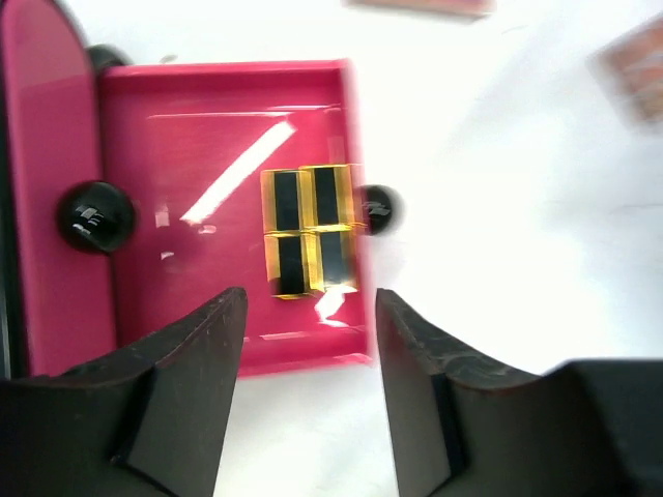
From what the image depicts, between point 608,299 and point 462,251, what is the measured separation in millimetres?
125

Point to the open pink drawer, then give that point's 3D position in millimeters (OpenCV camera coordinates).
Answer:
[207,135], at (-84, -85, 293)

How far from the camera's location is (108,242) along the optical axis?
19.4 centimetres

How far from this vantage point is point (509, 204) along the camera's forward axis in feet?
1.07

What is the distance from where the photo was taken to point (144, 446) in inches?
2.48

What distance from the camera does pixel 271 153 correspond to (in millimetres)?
297

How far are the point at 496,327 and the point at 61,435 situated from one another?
0.33 m

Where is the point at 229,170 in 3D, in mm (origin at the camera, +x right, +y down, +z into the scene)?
(-68, -59, 294)

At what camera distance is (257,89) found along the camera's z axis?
0.955 ft

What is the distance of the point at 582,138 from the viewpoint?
1.077ft

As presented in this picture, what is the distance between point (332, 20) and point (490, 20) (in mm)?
131

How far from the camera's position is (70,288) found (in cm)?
18.2

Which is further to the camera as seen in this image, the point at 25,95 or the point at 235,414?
the point at 25,95

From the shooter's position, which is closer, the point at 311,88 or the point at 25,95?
the point at 25,95

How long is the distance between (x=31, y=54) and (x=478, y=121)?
0.30 meters

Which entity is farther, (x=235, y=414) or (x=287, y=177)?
(x=287, y=177)

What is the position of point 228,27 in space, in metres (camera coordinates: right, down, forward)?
(-0.078, -0.185, 0.331)

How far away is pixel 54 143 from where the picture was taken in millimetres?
190
